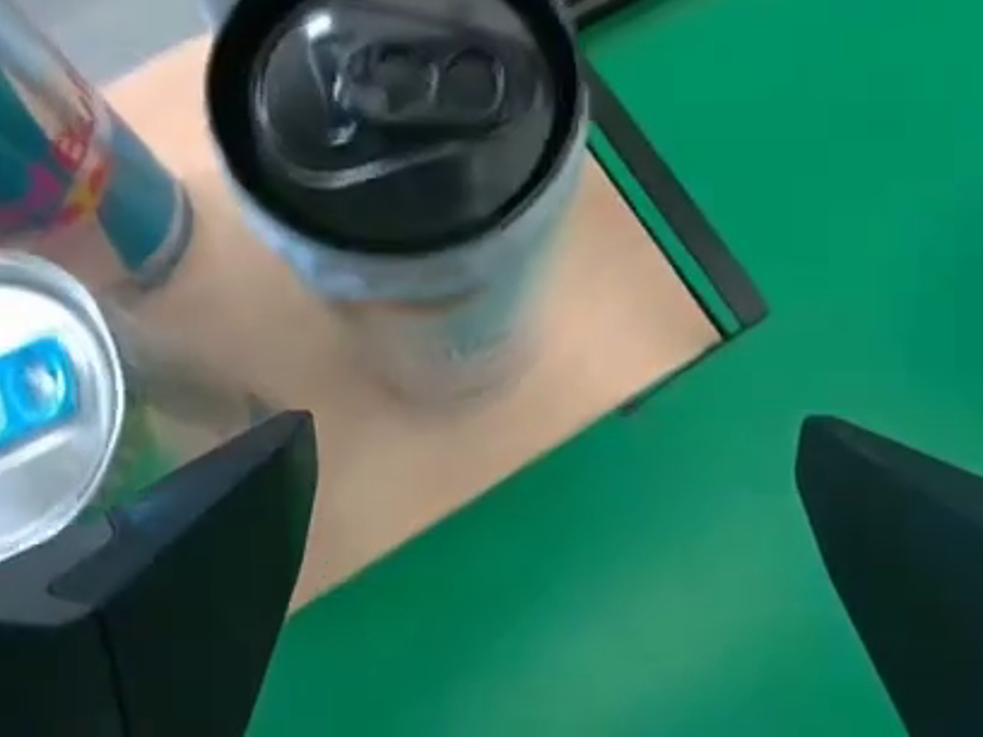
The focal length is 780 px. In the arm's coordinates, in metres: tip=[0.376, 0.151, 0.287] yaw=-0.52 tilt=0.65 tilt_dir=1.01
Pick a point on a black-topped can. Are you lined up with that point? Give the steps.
Black-topped can: at (398, 97)
Going straight down, the gripper lands at: (494, 524)
Offset right in the picture ≈ -0.024 m
Offset up in the picture ≈ 0.047 m
Picture right, in the arm's axes = (cos(yaw), sin(yaw)) = (cos(-0.52), sin(-0.52)) = (0.868, -0.497)
Picture up, in the arm's axes = (-sin(yaw), cos(yaw)) = (0.497, 0.868)
Move = offset right · picture right + offset up · picture up = -0.024 · (0.868, -0.497) + 0.047 · (0.497, 0.868) = (0.003, 0.053) m
Goal = tip + move = (0.376, 0.151) + (0.003, 0.053) = (0.379, 0.204) m
Distance to move = √(0.003² + 0.053²) = 0.053 m
Lined up (within 0.02 m)? 0.053 ≥ 0.02, so no
